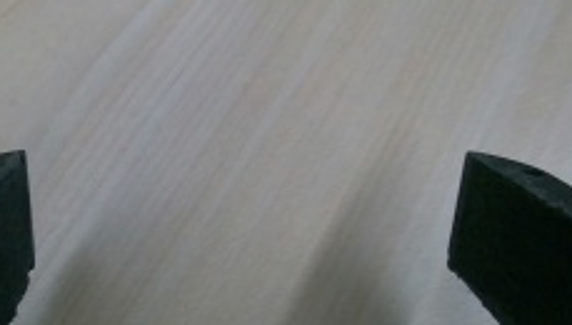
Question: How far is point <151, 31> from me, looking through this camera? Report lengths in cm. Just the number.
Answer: 13.8

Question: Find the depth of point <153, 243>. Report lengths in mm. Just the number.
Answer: 117

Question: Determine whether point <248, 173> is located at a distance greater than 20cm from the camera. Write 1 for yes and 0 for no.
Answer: 0

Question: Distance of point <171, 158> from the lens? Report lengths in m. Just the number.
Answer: 0.125

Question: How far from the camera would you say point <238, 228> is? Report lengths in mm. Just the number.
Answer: 122

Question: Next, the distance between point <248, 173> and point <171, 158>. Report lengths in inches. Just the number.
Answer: 0.7

